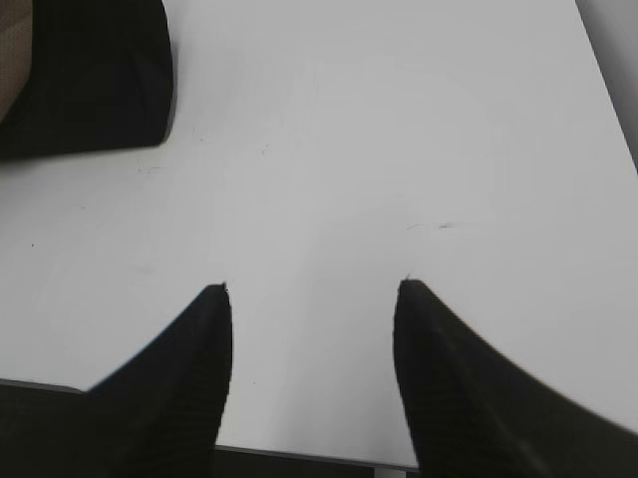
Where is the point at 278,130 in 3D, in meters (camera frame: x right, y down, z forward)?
(-0.040, -0.085, 0.463)

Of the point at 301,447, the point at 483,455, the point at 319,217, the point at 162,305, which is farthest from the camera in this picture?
the point at 319,217

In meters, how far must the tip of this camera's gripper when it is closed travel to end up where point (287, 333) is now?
0.239

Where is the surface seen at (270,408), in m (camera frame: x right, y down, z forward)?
(-0.033, 0.124, 0.323)

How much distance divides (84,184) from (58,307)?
11.2 cm

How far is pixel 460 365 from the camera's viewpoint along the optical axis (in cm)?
8.3

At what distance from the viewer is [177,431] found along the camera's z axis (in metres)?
0.074

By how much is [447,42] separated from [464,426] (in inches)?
21.30

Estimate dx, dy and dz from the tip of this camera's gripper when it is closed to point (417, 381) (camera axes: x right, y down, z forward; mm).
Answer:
(21, 8, -18)

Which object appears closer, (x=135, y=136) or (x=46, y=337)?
(x=46, y=337)

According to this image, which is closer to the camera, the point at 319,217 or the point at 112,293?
the point at 112,293

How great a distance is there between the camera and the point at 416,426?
0.344 feet

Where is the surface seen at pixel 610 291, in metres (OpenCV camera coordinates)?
(0.226, 0.055, 0.385)

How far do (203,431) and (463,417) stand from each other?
0.048m

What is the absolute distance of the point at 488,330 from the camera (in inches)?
14.24

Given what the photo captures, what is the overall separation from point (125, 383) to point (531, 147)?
46.2 centimetres

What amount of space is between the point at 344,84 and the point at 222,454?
35.8 cm

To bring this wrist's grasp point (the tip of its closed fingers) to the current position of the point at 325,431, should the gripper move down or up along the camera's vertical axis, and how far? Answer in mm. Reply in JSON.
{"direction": "down", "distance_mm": 111}

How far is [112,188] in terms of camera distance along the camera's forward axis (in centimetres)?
41.7

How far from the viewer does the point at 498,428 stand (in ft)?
0.214

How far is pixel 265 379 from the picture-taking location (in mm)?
333

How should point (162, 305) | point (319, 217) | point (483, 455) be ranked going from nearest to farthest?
point (483, 455) < point (162, 305) < point (319, 217)

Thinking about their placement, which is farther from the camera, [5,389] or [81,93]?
[81,93]

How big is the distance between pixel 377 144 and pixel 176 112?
0.194 m

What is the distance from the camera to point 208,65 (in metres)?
0.510

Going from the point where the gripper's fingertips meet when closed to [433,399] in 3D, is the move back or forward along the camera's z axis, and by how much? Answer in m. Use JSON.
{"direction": "back", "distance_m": 0.028}

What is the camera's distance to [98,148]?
433 millimetres
